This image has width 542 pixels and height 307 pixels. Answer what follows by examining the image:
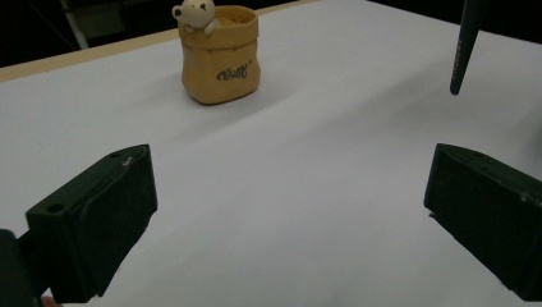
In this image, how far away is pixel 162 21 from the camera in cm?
111.7

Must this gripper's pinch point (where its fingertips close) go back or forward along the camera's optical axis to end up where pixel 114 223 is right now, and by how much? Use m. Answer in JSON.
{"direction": "back", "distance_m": 0.041}

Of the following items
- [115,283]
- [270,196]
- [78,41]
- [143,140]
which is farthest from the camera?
[78,41]

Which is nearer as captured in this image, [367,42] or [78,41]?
[367,42]

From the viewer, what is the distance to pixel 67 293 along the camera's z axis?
0.204 feet

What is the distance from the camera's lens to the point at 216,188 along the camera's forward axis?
20.9 centimetres

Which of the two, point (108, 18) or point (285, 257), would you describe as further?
point (108, 18)

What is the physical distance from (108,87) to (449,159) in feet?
1.12

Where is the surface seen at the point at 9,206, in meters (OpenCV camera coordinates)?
(-0.182, 0.037, 0.192)

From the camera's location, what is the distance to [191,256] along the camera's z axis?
0.556 ft

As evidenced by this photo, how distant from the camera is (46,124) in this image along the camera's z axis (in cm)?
26.1

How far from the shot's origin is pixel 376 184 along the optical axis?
0.706 ft

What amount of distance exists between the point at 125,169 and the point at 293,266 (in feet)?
0.40

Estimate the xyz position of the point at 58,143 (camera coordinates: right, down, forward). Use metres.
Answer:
(-0.187, -0.009, 0.241)

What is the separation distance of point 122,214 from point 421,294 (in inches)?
6.38

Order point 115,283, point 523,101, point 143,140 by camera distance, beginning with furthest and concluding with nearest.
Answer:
point 523,101 → point 143,140 → point 115,283

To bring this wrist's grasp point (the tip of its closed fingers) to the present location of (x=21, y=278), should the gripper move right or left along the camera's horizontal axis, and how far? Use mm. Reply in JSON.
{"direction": "left", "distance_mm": 54}

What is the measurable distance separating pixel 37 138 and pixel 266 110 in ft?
0.69

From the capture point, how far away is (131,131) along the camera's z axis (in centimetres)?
25.6

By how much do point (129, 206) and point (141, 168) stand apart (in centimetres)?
1.2

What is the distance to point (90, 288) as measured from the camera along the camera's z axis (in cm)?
6.3

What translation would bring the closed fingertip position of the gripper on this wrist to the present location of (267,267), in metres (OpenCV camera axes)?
(-0.012, 0.066, 0.054)

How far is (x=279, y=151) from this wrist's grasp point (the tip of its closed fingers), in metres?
0.13

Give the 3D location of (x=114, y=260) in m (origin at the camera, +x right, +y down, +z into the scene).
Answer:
(-0.040, 0.027, 0.071)

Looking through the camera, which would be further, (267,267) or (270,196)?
(270,196)

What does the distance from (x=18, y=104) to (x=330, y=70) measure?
34.7 cm

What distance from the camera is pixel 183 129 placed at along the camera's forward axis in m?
0.26
